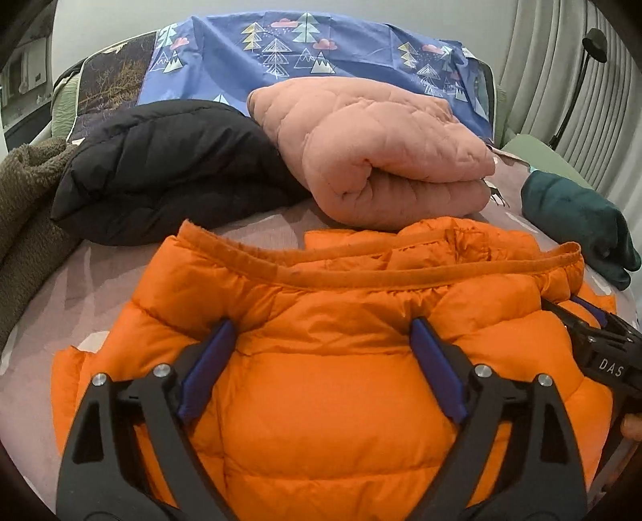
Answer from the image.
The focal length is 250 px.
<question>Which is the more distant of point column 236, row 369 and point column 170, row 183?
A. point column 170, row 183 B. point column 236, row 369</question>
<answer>A.</answer>
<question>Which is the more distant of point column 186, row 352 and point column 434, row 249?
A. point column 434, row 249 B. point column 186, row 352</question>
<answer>A.</answer>
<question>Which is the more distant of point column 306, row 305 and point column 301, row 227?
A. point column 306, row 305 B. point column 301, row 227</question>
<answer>B.</answer>
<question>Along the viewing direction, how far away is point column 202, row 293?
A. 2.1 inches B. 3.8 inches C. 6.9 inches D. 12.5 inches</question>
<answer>B.</answer>
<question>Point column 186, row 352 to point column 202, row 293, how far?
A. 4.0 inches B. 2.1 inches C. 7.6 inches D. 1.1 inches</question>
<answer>D.</answer>
